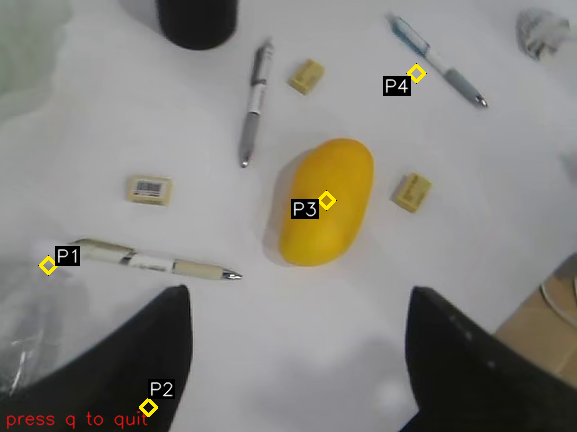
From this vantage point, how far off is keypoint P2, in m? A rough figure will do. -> That's 0.09 m.
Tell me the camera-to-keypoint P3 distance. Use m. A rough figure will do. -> About 0.34 m.
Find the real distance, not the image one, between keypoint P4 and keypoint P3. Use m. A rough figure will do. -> It comes to 0.20 m.
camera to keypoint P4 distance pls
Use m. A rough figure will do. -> Roughly 0.46 m.
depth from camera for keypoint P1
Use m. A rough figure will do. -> That's 0.35 m.
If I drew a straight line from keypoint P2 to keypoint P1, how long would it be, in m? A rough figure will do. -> I'd say 0.30 m.
